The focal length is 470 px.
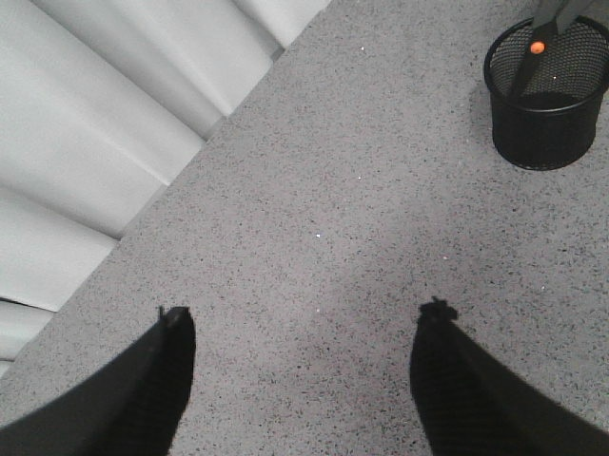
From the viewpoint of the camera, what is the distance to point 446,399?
9.3cm

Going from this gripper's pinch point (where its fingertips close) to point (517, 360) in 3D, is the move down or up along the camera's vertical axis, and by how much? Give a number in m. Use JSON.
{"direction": "down", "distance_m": 0.082}

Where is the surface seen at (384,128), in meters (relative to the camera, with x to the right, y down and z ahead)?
(0.083, -0.084, 0.488)

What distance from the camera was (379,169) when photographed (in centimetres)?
47.1

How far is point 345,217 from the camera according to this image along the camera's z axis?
463 mm

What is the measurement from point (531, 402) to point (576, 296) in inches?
13.26

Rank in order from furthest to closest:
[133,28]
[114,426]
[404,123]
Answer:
[404,123] → [133,28] → [114,426]

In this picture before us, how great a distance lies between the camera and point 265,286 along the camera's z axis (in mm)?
463

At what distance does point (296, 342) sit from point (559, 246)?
0.236 m

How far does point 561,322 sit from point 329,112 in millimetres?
303

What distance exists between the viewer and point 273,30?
558 mm

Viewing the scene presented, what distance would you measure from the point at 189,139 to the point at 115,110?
0.353 ft

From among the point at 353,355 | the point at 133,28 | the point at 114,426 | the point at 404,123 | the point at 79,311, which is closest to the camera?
the point at 114,426

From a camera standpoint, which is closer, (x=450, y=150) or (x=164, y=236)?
(x=450, y=150)

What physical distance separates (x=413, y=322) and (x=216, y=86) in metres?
0.327

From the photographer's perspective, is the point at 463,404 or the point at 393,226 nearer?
the point at 463,404

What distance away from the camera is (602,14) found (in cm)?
44.8

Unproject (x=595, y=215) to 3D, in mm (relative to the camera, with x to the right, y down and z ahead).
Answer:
(233, 5, 381)

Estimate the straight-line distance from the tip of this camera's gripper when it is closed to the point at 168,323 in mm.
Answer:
34

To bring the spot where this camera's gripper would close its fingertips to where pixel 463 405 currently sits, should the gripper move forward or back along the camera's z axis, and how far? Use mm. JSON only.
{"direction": "back", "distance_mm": 31}

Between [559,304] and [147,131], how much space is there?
0.413 m

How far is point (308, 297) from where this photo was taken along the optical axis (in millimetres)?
442

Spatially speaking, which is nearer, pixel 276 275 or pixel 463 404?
pixel 463 404

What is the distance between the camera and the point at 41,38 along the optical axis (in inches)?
14.83

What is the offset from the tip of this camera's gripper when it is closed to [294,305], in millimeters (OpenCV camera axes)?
(-10, 58, 328)

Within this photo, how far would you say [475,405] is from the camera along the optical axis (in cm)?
8.1

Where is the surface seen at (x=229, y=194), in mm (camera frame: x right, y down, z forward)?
(-85, -17, 525)
